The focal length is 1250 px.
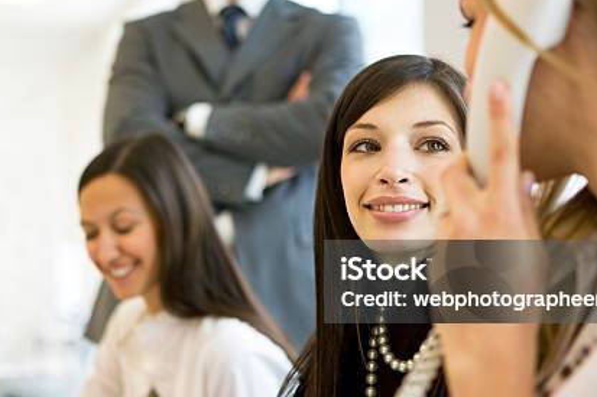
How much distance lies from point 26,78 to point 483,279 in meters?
3.02

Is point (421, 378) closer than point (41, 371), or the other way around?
point (421, 378)

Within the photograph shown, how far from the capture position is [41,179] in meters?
3.79

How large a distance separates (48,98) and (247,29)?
1355 mm

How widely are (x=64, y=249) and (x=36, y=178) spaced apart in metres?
0.24

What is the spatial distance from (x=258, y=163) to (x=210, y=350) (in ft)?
2.02

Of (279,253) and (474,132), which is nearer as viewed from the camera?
(474,132)

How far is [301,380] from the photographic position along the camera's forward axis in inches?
53.6

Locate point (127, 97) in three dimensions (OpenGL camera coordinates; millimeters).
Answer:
(-334, 198, -2437)

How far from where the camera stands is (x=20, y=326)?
378cm

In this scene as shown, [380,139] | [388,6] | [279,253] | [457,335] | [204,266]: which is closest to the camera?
[457,335]

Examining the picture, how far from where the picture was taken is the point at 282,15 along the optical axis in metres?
2.50

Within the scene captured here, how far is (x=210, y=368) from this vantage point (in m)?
1.82

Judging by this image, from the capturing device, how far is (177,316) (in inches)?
77.2

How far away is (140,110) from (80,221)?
0.44m

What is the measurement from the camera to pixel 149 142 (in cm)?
203

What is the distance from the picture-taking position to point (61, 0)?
3772 mm

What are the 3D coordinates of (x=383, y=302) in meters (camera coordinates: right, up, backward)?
(0.09, -0.11, -1.31)

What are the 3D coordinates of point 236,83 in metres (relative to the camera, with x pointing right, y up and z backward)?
(-0.12, 0.23, -2.46)

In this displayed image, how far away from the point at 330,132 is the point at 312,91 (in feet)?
3.26

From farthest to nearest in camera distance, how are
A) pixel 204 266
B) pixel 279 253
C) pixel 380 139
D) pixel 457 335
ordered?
pixel 279 253 → pixel 204 266 → pixel 380 139 → pixel 457 335

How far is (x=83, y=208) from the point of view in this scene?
199 centimetres

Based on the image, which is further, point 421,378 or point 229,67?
point 229,67
